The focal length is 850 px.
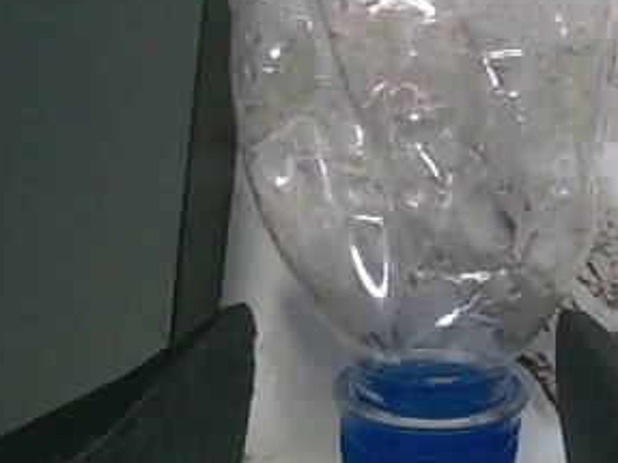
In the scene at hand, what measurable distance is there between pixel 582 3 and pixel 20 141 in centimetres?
9.4

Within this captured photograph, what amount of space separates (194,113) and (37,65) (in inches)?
1.07

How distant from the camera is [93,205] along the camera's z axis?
0.484 feet

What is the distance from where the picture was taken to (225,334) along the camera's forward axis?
0.133 metres

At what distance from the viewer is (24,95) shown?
0.147m

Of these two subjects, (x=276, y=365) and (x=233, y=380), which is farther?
(x=276, y=365)

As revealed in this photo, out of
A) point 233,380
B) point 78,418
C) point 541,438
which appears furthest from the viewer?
point 541,438

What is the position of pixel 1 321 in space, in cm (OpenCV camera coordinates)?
(-5.2, 1.6, 15.6)

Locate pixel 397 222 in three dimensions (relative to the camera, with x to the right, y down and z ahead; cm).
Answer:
(1.2, -0.1, 11.4)

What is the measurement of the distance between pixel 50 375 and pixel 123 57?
0.057 m

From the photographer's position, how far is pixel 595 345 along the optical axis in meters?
0.116

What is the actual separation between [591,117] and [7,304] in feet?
0.339

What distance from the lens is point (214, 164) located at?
0.154m

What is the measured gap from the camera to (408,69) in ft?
0.351

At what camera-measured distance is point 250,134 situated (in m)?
0.127

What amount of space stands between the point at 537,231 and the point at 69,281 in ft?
0.265

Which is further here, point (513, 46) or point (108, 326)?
point (108, 326)

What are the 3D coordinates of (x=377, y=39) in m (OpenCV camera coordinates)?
(0.009, -0.025, 0.108)

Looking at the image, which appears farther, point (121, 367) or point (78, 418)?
point (121, 367)

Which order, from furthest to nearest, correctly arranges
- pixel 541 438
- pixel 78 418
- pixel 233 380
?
pixel 541 438, pixel 233 380, pixel 78 418

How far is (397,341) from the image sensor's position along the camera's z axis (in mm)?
122

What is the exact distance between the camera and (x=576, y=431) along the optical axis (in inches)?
4.64
